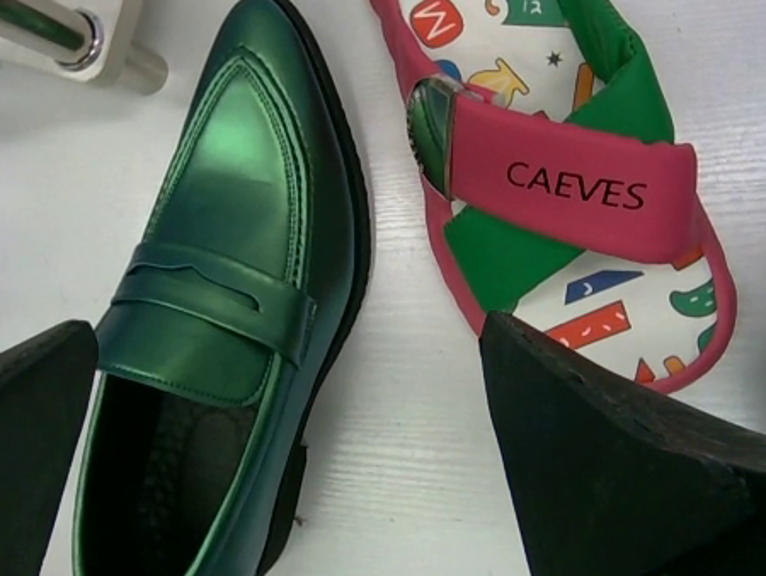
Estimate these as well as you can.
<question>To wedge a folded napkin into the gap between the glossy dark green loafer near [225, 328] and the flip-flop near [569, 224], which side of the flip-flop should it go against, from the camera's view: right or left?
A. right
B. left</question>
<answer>B</answer>
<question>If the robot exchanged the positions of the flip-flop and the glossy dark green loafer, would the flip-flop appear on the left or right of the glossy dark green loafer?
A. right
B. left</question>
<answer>B</answer>
